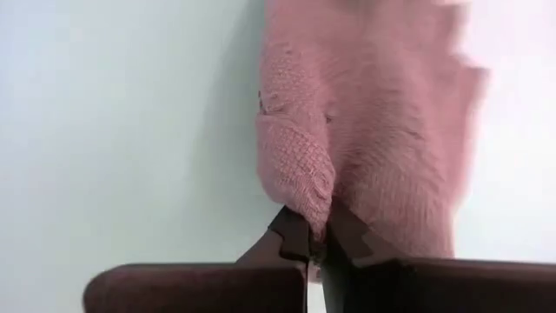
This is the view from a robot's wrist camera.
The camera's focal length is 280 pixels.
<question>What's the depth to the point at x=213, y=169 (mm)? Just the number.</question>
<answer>157</answer>
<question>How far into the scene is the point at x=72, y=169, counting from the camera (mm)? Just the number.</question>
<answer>136</answer>
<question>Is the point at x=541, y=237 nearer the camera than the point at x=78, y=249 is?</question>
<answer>No.</answer>
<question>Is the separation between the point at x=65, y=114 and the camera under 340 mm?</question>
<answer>Yes.</answer>
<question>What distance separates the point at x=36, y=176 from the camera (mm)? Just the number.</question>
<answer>131</answer>
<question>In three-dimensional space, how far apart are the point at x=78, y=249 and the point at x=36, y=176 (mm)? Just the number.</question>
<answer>40</answer>
